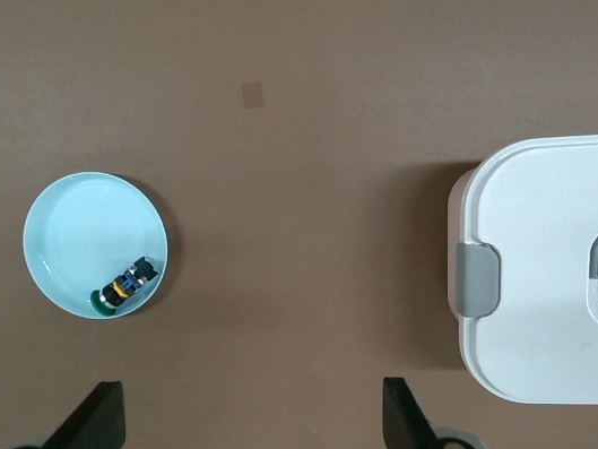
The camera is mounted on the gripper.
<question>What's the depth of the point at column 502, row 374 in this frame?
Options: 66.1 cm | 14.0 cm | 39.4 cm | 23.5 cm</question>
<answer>39.4 cm</answer>
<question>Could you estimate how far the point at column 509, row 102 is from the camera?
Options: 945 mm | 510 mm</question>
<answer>510 mm</answer>
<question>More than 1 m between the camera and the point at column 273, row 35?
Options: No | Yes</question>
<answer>No</answer>
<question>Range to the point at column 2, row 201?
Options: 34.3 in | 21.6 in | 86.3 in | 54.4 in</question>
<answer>21.6 in</answer>
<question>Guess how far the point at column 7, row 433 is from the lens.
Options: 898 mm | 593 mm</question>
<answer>593 mm</answer>
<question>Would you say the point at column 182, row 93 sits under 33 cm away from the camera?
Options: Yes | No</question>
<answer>No</answer>
